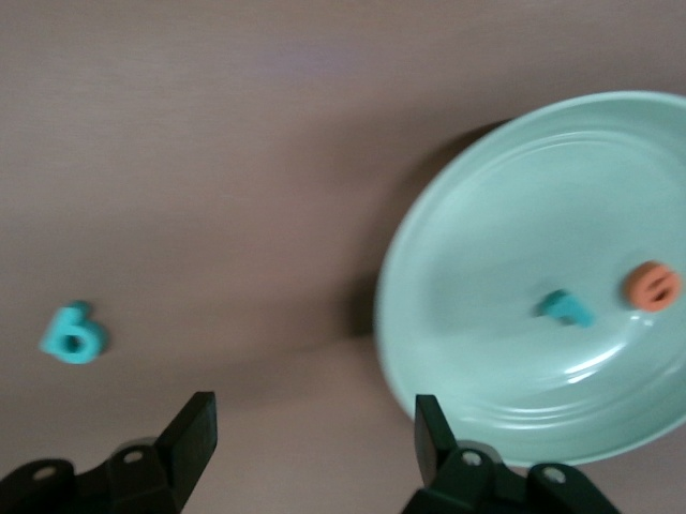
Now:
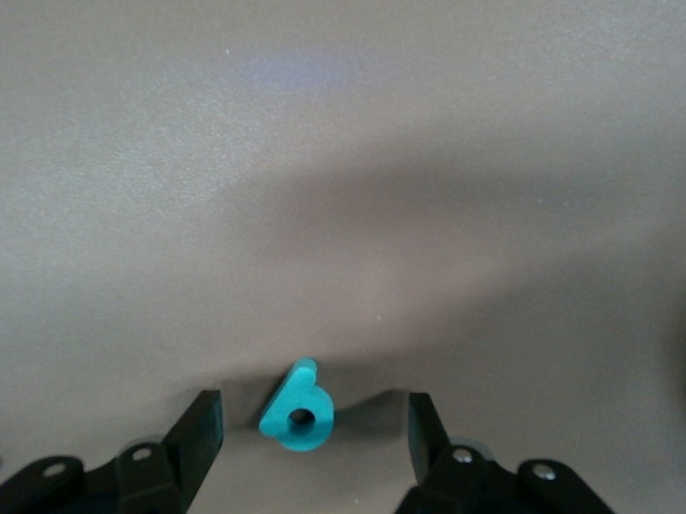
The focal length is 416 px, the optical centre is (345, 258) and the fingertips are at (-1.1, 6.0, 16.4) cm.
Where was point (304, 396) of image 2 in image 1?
[70, 327]
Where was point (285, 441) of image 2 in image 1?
[59, 356]
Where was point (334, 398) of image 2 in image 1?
[106, 326]
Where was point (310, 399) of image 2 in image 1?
[77, 329]
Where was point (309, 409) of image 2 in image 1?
[76, 335]
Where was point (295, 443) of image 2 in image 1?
[67, 358]
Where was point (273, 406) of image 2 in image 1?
[47, 333]
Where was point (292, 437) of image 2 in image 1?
[64, 353]
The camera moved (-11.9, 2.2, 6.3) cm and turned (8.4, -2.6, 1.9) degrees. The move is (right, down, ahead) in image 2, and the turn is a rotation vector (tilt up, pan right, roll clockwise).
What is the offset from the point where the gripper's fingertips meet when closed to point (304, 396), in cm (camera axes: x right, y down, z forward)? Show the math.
Same point in image 1: (70, 327)
Lens distortion: small
With the camera's turn undone = (70, 327) rotated by (-8.4, 2.6, -1.9) degrees = (90, 398)
Parallax in x = 90 - 304 = -214 px
Pixels from centre = 90 - 345 = -255 px
Depth = (focal length · move right - pixels from centre · move ahead) / parallax = (416 · (-11.9) - (-255) · 6.3) / (-214) = (-4950.4 - (-1606.5)) / (-214) = -3343.9 / (-214) = 15.6 cm
Right of the camera = (x - centre x) · depth / focal length = (304 - 345) · 15.6 / 416 = -1.5 cm
Down from the camera = (y - centre y) · depth / focal length = (396 - 258) · 15.6 / 416 = 5.2 cm
Offset = (right, down, depth) - fingertips = (-1.5, 5.2, 15.6) - (-1.1, 6.0, 16.4) = (-0.4, -0.8, -0.8) cm
If I closed now, would that point be between the fingertips? yes
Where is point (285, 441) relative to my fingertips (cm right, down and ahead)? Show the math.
Same point in image 1: (59, 356)
Lens distortion: small
With the camera's turn undone = (59, 356) rotated by (-8.4, 2.6, -1.9) degrees = (78, 429)
Parallax in x = 78 - 285 = -207 px
Pixels from centre = 78 - 345 = -267 px
Depth = (focal length · move right - pixels from centre · move ahead) / parallax = (416 · (-11.9) - (-267) · 6.3) / (-207) = (-4950.4 - (-1682.1)) / (-207) = -3268.3 / (-207) = 15.8 cm
Right of the camera = (x - centre x) · depth / focal length = (285 - 345) · 15.8 / 416 = -2.3 cm
Down from the camera = (y - centre y) · depth / focal length = (441 - 258) · 15.8 / 416 = 7.0 cm
Offset = (right, down, depth) - fingertips = (-2.3, 7.0, 15.8) - (-1.1, 6.0, 16.4) = (-1.2, 1.0, -0.6) cm
If I closed now, would that point be between the fingertips? yes
